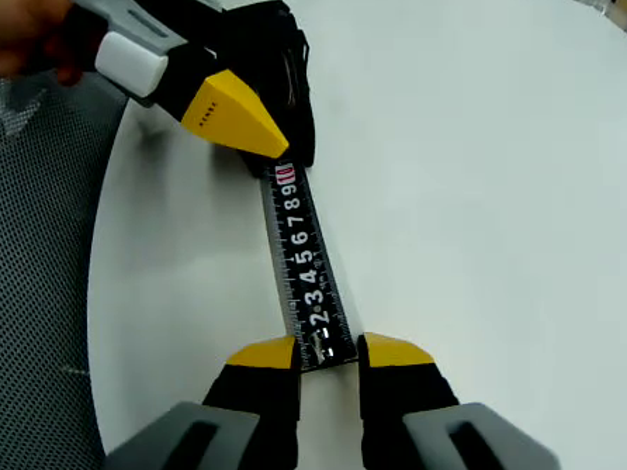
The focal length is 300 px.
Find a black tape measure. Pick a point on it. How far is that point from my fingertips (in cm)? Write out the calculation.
Where the fingertips would meet: pixel (340, 332), depth ~ 12.5 cm
Black tape measure: pixel (307, 284), depth ~ 12.5 cm
Forward = object depth - fingertip depth = 12.5 - 12.5 = 0.0 cm
Right of the fingertips ~ -1.5 cm
Down from the fingertips ~ -2.3 cm
Total distance = sqrt(forward**2 + right**2 + down**2) = sqrt(0.0**2 + (-1.5)**2 + (-2.3)**2) = 2.7 cm
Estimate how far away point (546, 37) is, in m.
0.300
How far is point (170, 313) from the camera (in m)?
0.134
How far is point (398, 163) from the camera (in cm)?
18.0
